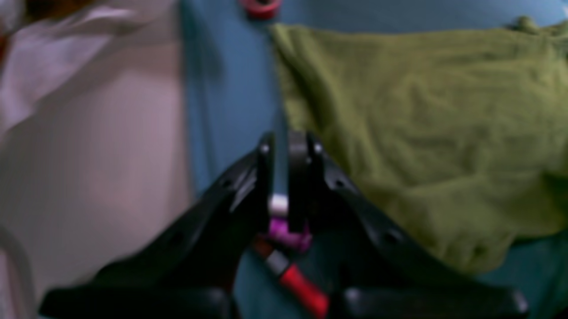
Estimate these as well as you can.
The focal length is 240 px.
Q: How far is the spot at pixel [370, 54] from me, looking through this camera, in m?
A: About 0.330 m
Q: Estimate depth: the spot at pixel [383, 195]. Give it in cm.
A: About 22.7 cm
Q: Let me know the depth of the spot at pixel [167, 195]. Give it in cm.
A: About 24.9 cm
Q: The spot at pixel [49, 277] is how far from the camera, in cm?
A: About 21.8 cm
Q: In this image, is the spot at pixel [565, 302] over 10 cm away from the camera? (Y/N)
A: Y
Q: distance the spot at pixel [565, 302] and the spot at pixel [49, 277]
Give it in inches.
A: About 21.4 in
